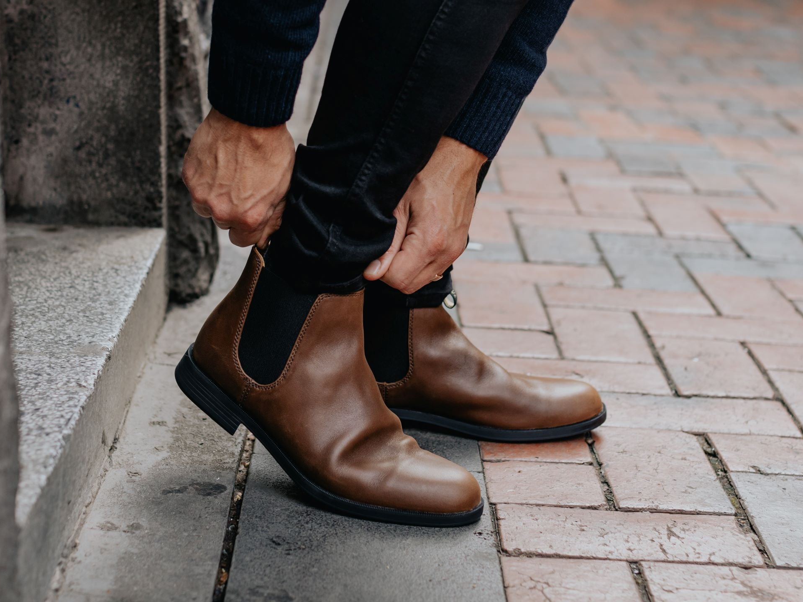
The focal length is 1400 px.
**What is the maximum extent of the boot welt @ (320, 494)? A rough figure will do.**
approx. 0.3 m

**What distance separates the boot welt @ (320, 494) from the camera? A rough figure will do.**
approx. 1.2 m

